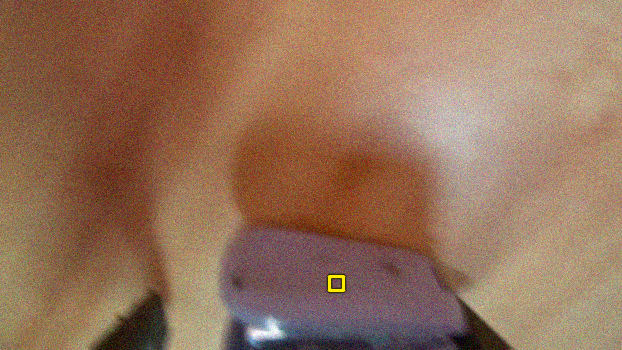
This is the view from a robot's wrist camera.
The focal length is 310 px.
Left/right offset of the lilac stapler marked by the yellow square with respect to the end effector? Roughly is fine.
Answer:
right 1 centimetre
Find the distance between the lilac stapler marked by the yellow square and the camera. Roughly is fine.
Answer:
~8 centimetres
